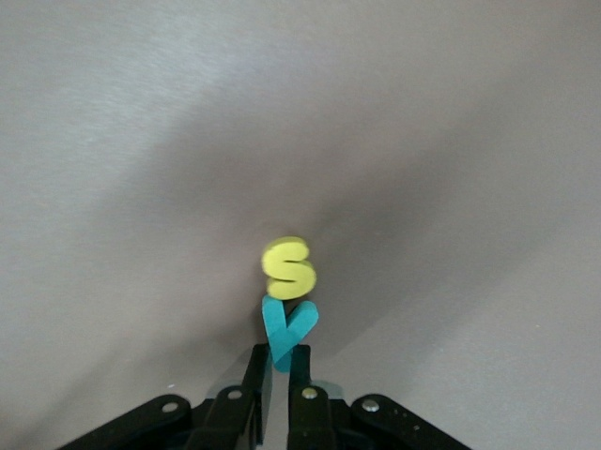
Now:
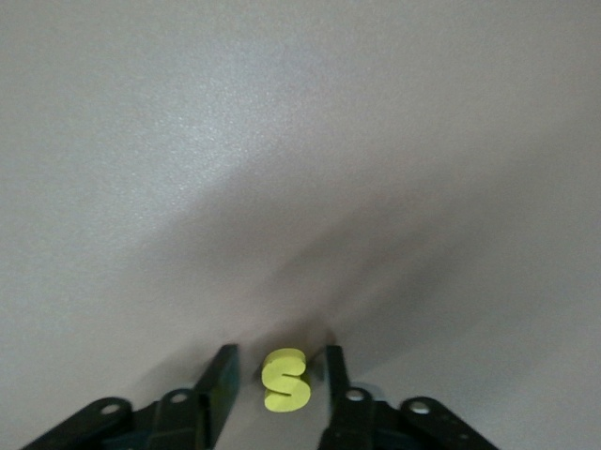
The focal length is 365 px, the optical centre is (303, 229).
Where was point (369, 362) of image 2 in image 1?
[369, 243]
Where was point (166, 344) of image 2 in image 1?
[157, 243]
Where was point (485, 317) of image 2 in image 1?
[482, 188]
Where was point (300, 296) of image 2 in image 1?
[294, 179]
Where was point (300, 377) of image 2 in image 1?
[303, 262]
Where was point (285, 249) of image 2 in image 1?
[274, 129]
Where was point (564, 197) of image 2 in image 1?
[561, 53]
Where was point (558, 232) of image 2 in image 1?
[553, 92]
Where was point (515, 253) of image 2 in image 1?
[510, 118]
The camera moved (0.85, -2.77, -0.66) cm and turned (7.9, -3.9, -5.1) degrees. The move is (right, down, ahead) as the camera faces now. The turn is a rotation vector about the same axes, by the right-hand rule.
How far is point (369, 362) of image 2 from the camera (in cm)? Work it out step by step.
In image 1: (369, 243)
Lens distortion: small
With the camera's turn undone = (369, 243) rotated by (-7.9, 3.9, 5.1) degrees = (392, 302)
Disparity in y = 302 - 362 = -60 px
Pixels from centre = 302 - 229 = 73 px
Depth = (focal length · move down - pixels from centre · move ahead) / disparity = (365 · (-2.77) - 73 · (-0.66)) / (-60) = (-1011.05 - (-48.18)) / (-60) = -962.87 / (-60) = 16.0 cm
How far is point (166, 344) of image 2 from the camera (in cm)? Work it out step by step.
In image 1: (157, 243)
Lens distortion: small
With the camera's turn undone = (157, 243) rotated by (-7.9, 3.9, 5.1) degrees = (181, 281)
Disparity in y = 281 - 344 = -63 px
Pixels from centre = 281 - 229 = 52 px
Depth = (focal length · move down - pixels from centre · move ahead) / disparity = (365 · (-2.77) - 52 · (-0.66)) / (-63) = (-1011.05 - (-34.32)) / (-63) = -976.73 / (-63) = 15.5 cm
